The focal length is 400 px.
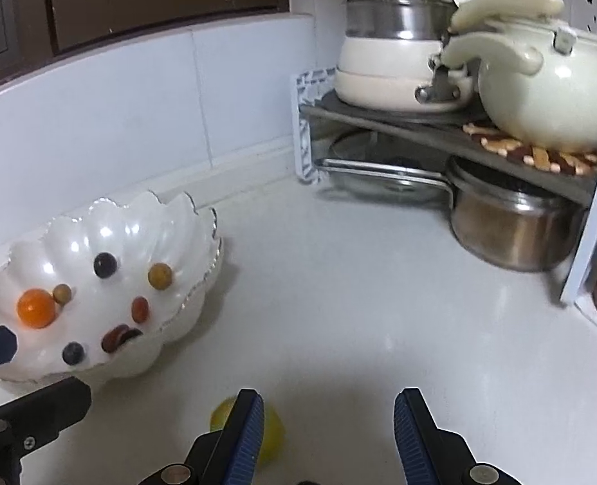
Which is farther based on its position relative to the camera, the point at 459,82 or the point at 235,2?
the point at 235,2

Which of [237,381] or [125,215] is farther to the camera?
[125,215]

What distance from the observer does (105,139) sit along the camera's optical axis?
455mm

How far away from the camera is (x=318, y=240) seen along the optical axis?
45.9 cm

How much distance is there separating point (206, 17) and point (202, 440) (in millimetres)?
583

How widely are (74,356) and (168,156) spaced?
0.302 m

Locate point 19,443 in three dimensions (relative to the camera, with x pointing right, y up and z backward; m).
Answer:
(-0.093, -0.061, -0.093)

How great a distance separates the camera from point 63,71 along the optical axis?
38.4cm

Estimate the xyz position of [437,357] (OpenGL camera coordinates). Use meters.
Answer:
(0.113, -0.092, -0.298)

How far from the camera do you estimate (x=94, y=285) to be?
16.23 inches

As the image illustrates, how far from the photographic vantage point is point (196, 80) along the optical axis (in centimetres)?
48.9

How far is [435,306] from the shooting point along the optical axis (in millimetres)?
350

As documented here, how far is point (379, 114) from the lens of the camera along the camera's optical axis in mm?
427

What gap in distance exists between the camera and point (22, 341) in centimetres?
33.0

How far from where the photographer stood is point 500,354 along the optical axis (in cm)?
29.1

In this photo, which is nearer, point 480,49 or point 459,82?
point 480,49

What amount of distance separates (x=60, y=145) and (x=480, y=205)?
0.493m

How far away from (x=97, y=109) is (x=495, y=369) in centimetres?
51.6

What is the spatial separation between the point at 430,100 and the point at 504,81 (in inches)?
3.72

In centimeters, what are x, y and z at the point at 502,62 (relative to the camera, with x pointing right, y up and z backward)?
(16.1, 15.3, -27.0)

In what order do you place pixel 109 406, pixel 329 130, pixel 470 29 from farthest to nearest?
pixel 329 130, pixel 470 29, pixel 109 406

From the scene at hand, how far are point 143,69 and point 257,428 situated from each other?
1.551 ft

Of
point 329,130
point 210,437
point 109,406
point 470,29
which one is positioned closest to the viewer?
point 210,437
